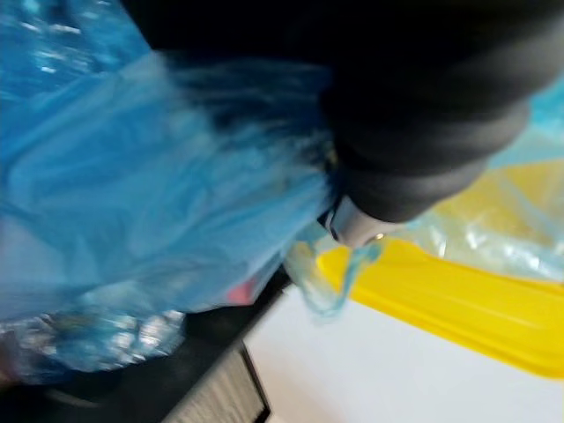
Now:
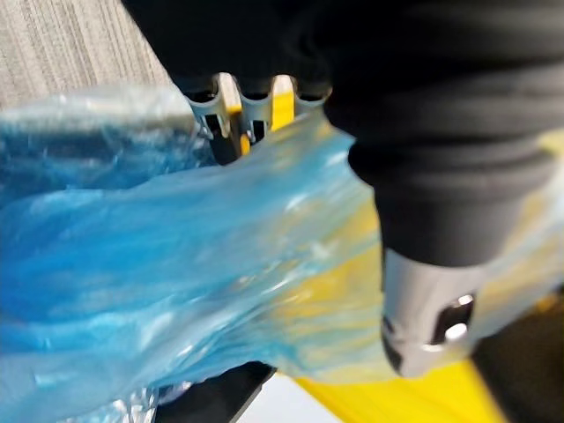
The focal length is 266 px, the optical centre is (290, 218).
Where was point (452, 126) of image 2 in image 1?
on the gripper
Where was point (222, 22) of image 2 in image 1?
on the gripper
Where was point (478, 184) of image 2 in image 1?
moved
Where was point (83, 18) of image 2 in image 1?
out of view
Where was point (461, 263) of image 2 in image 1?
on the gripper
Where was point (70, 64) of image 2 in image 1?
out of view
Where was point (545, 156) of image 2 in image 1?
moved
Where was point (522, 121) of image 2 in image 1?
moved
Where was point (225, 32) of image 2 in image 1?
on the gripper
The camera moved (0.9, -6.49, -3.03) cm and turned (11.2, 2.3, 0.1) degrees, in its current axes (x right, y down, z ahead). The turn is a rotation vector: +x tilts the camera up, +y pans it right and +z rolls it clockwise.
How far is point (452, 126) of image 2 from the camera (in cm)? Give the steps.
Same point in image 1: it moves with the camera, so can't triangulate
Depth by eye ≈ 4.9 cm
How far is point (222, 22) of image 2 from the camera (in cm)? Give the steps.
Same point in image 1: it moves with the camera, so can't triangulate
Depth by eye ≈ 6.6 cm
